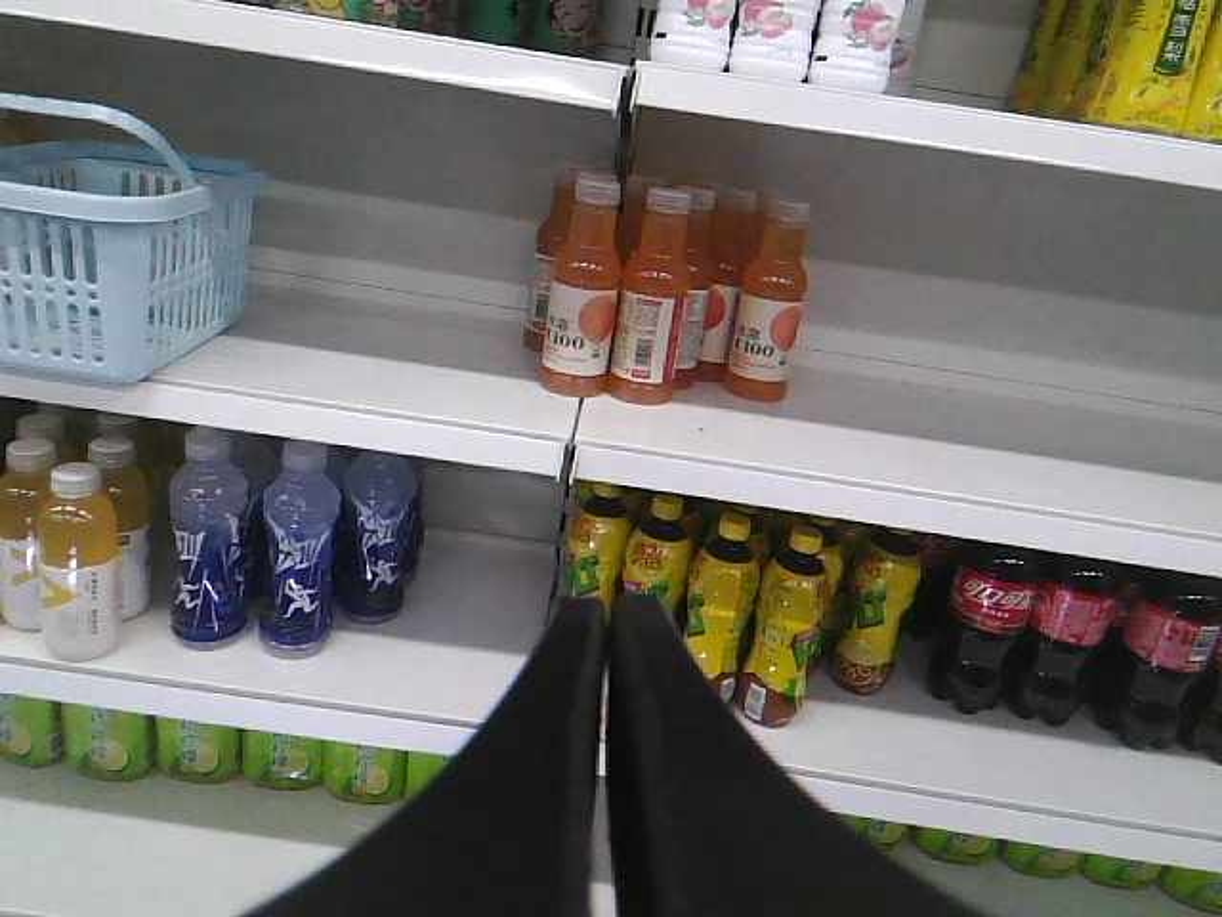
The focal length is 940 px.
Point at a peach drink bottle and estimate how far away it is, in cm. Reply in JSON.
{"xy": [652, 297], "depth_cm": 86.0}
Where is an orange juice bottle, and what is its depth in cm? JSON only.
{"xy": [774, 277], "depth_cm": 92.4}
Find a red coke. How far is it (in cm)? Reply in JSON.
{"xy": [999, 577], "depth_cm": 96.0}
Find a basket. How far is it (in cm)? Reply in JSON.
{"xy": [125, 237], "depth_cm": 70.8}
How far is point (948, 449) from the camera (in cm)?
89.9
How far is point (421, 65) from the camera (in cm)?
68.3
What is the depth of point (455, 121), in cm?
103.8
